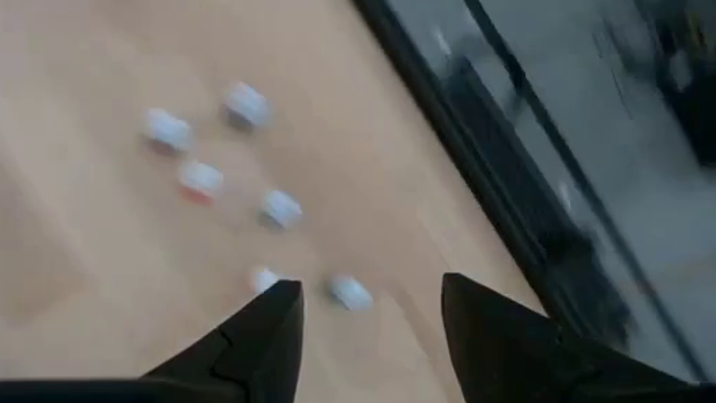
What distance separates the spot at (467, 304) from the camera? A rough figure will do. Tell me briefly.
The depth of the spot at (467, 304) is 0.09 m.

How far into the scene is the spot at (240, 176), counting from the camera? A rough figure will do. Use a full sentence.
The picture puts the spot at (240, 176) at a depth of 0.33 m.

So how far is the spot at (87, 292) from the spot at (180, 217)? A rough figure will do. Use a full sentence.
Going straight from the spot at (87, 292) to the spot at (180, 217) covers 0.08 m.

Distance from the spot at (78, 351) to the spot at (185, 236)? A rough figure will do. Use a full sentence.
The segment joining the spot at (185, 236) and the spot at (78, 351) has a length of 0.10 m.

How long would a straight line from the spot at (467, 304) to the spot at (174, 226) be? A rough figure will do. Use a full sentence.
As the crow flies, the spot at (467, 304) to the spot at (174, 226) is 0.26 m.

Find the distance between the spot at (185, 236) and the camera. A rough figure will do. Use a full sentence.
From where the picture was taken, the spot at (185, 236) is about 0.30 m away.

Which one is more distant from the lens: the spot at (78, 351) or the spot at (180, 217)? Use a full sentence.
From the camera's viewpoint, the farther of the spot at (78, 351) and the spot at (180, 217) is the spot at (180, 217).

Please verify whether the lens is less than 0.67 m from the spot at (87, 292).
yes

